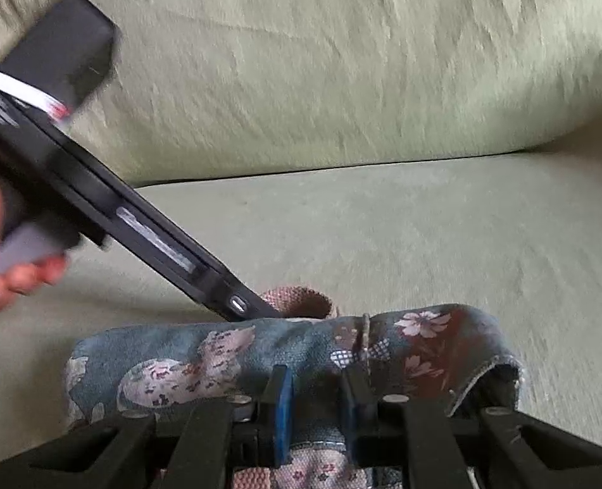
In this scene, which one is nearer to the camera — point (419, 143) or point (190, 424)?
point (190, 424)

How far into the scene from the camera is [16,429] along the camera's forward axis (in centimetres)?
24.7

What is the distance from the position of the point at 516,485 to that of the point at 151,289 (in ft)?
1.112

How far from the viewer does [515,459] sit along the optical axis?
0.064 meters

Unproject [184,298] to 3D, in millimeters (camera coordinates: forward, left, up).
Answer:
(335, 85, -39)

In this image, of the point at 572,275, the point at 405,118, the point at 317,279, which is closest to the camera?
the point at 572,275

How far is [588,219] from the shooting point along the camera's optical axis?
328mm

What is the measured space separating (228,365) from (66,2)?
177mm

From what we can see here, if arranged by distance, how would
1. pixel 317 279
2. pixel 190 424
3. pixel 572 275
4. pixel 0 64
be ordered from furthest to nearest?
1. pixel 317 279
2. pixel 572 275
3. pixel 0 64
4. pixel 190 424

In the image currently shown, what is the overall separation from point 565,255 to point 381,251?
133 millimetres

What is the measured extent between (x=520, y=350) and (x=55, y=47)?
26.5 centimetres

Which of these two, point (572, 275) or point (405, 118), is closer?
point (572, 275)

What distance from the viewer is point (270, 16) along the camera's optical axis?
19.69 inches

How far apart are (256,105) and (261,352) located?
432 mm

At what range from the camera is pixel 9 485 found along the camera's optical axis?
5.5 centimetres

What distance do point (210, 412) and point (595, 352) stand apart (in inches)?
8.06

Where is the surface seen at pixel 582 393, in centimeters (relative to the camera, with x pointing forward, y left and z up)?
(18.4, -13.2, -6.8)

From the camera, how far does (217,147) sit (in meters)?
0.592

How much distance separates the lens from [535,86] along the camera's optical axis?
0.461 metres

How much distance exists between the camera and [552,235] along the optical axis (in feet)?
1.036

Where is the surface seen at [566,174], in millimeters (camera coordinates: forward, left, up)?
(425, -271, 75)

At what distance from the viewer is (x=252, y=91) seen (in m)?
0.542

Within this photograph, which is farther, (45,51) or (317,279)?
(317,279)
